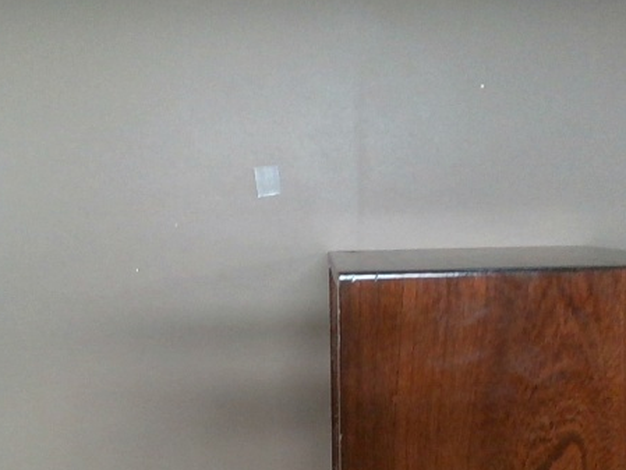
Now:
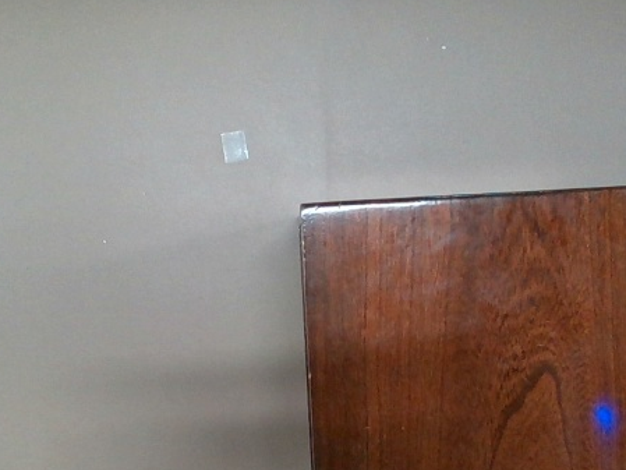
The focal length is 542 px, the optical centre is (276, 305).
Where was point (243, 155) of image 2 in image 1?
[275, 190]
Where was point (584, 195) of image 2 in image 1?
[622, 273]
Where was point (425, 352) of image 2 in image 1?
[454, 419]
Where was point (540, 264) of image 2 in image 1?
[572, 339]
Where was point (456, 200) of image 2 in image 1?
[492, 273]
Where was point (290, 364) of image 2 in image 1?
[315, 395]
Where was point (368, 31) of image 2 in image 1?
[406, 68]
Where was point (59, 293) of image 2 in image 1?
[92, 318]
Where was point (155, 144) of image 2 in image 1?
[189, 176]
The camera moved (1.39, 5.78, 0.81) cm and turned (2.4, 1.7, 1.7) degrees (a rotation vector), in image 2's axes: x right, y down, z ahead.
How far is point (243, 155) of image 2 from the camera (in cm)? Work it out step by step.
In image 1: (275, 190)
Lens distortion: small
Corrected for the turn = (275, 190) rotated by (-2.4, -1.7, -1.7) degrees = (256, 214)
Disparity in y = 214 - 155 = 59 px
Pixels from centre = 214 - 305 = -91 px
Depth = (focal length * move down - pixels from centre * move ahead) / disparity = (542 * 5.78 - (-91) * 0.81) / 59 = (3132.76 - (-73.71)) / 59 = 3206.47 / 59 = 54.3 cm
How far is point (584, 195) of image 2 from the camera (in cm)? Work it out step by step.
In image 1: (622, 273)
Lens distortion: small
Corrected for the turn = (622, 273) rotated by (-2.4, -1.7, -1.7) degrees = (598, 286)
Disparity in y = 286 - 195 = 91 px
Pixels from centre = 286 - 305 = -19 px
Depth = (focal length * move down - pixels from centre * move ahead) / disparity = (542 * 5.78 - (-19) * 0.81) / 91 = (3132.76 - (-15.39)) / 91 = 3148.15 / 91 = 34.6 cm
